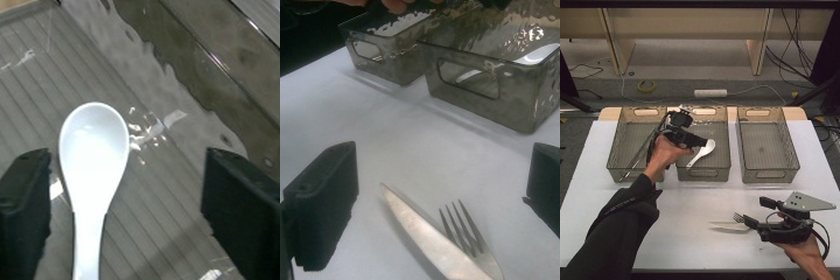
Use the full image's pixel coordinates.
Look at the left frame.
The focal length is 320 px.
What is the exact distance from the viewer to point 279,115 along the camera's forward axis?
203 millimetres

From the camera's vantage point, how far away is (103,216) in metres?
0.178

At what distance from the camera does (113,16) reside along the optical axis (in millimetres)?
232

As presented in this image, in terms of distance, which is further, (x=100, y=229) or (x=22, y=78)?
(x=22, y=78)

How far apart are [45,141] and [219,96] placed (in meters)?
0.111

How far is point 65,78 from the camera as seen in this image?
0.745 feet

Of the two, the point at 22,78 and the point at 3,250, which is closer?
the point at 3,250

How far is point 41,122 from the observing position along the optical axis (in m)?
0.207

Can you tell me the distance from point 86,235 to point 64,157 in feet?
0.155

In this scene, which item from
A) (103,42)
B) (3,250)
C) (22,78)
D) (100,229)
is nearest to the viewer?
(3,250)

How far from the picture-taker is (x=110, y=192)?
0.609ft

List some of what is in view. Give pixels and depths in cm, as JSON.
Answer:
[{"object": "white spoon", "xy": [91, 156], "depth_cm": 18.8}]

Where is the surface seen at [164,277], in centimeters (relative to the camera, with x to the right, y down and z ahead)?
(1.4, 8.2, 18.7)

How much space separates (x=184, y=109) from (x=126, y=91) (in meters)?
0.047

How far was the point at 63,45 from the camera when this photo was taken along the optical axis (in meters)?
0.239

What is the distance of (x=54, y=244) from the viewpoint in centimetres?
17.5

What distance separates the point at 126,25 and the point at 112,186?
117mm

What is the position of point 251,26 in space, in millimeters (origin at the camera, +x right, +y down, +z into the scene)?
(63, -65, 190)
